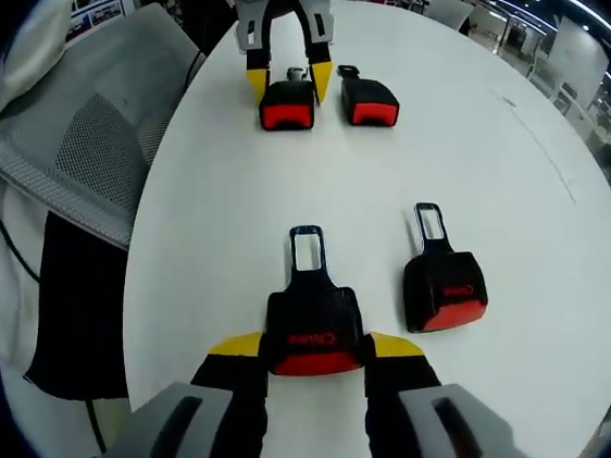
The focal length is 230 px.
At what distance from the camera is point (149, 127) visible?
231mm

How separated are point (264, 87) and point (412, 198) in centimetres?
17.9

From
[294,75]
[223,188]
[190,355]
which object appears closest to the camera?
[190,355]

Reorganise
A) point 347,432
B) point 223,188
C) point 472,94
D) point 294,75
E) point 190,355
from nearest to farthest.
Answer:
point 347,432
point 190,355
point 223,188
point 294,75
point 472,94

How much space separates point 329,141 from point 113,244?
22.1cm

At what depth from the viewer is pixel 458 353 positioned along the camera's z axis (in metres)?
0.116

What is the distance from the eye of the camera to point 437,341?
12.2 centimetres

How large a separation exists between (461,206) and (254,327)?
0.641ft

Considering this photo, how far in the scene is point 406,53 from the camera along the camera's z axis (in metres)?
0.378

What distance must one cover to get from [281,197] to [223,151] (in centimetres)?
8.4

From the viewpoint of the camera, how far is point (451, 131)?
23.2 cm

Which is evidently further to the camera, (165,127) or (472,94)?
(472,94)

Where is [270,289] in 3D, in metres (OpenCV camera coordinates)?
(-0.022, 0.038, 0.142)

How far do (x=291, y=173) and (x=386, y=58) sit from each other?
380 millimetres

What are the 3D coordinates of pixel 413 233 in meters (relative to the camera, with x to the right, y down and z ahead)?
(0.081, 0.003, 0.161)

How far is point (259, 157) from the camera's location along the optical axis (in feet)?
0.655

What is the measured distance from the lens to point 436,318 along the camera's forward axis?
0.350ft

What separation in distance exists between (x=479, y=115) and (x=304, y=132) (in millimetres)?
309

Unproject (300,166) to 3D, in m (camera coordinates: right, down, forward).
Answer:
(-0.004, -0.053, 0.192)

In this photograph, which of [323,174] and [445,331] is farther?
[323,174]

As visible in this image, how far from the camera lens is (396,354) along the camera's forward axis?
0.272 ft

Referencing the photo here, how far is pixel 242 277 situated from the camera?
0.146 m

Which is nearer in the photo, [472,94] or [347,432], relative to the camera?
[347,432]
